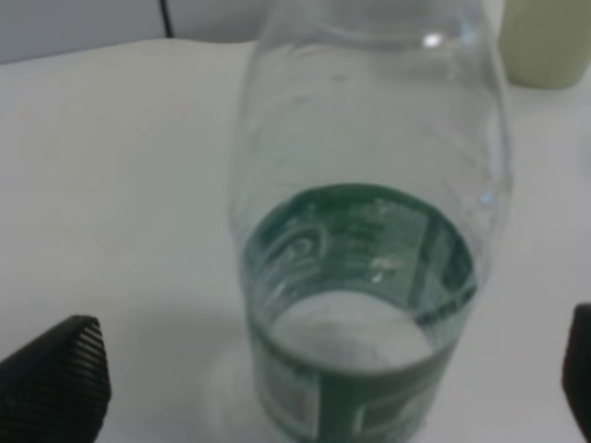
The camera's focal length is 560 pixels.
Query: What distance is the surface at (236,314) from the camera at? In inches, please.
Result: Roughly 7.4 inches.
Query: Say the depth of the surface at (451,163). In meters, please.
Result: That's 0.263 meters.
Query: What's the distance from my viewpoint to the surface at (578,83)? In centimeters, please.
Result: The depth is 33.6 centimeters.
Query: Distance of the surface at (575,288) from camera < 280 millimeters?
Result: Yes
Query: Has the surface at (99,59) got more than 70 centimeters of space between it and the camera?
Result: No
